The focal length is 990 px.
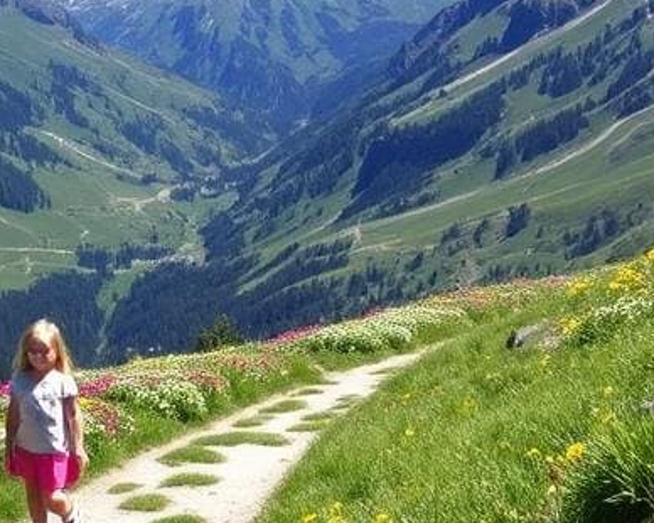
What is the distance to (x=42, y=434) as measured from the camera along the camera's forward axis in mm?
15770

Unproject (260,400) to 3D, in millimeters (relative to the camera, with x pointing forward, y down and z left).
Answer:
(31447, 4193, 2168)

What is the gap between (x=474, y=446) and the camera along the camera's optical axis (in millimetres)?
12147

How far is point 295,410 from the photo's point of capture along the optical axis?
96.4 ft

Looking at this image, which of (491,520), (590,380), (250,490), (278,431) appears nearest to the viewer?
(491,520)

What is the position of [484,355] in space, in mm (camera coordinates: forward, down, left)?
(23089, 1946, -3287)

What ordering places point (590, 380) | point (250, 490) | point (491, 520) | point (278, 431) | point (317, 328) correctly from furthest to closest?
1. point (317, 328)
2. point (278, 431)
3. point (250, 490)
4. point (590, 380)
5. point (491, 520)

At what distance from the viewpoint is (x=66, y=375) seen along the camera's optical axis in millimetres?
16199

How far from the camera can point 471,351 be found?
83.4 ft

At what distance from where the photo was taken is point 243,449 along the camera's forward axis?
77.9ft

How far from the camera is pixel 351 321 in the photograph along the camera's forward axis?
44986mm

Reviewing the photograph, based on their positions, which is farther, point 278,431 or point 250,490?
point 278,431

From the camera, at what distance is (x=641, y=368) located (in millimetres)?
12100

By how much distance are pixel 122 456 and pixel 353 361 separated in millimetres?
17309

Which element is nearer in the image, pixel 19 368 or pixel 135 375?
pixel 19 368

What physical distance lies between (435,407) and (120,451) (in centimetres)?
853

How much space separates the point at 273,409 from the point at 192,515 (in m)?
11.7

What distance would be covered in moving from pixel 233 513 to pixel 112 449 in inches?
204

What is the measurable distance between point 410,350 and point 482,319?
4.92 meters

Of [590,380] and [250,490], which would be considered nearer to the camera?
[590,380]

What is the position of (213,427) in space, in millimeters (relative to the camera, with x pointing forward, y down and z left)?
(26946, 4324, 3098)

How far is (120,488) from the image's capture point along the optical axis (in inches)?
797

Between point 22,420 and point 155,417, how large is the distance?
9.80 meters
